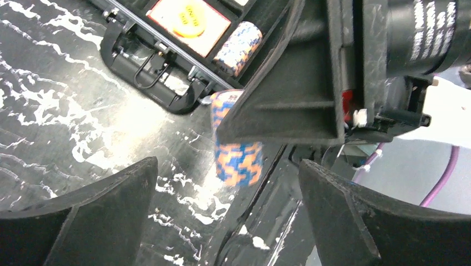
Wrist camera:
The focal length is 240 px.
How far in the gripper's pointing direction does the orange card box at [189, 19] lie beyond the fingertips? Roughly 0.226 meters ahead of the tips.
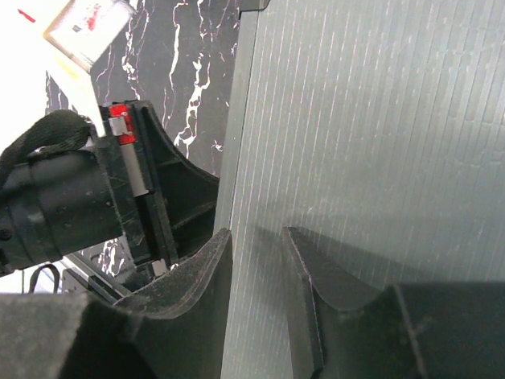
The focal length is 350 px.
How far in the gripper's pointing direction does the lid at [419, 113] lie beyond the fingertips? Roughly 0.011 meters ahead of the tips.
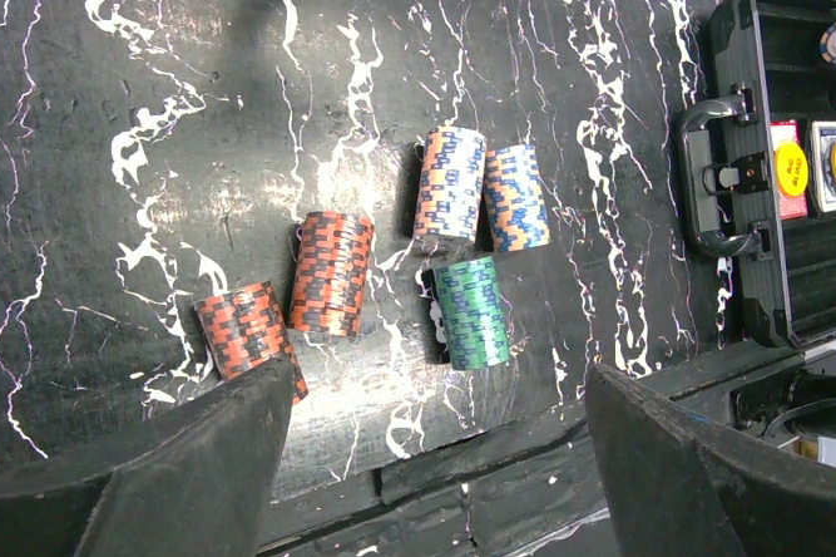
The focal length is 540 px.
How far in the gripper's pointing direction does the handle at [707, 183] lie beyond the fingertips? Roughly 0.292 meters ahead of the tips.
